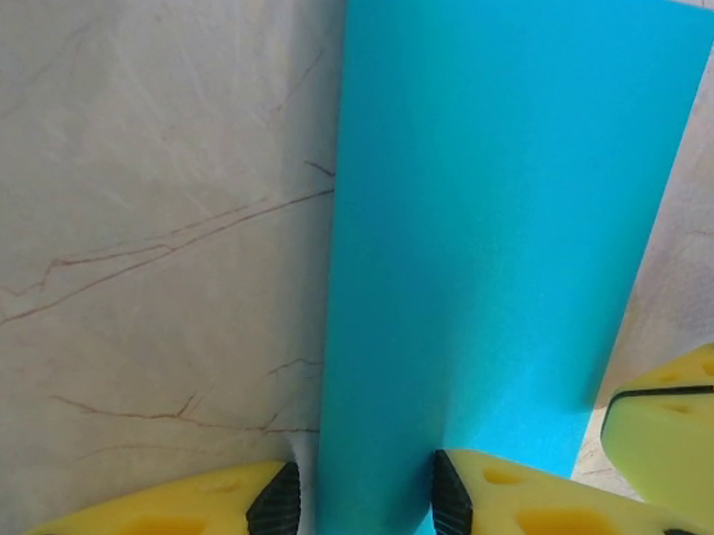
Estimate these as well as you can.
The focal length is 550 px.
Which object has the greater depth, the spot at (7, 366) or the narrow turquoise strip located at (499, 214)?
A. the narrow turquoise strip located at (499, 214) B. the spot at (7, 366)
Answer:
A
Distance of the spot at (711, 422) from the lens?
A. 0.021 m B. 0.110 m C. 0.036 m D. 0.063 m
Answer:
B
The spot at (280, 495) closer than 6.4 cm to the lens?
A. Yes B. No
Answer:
B
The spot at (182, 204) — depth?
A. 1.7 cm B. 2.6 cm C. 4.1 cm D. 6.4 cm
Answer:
D
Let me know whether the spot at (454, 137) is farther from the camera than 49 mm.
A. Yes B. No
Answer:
A
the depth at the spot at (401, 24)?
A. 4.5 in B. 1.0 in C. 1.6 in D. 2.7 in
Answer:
D
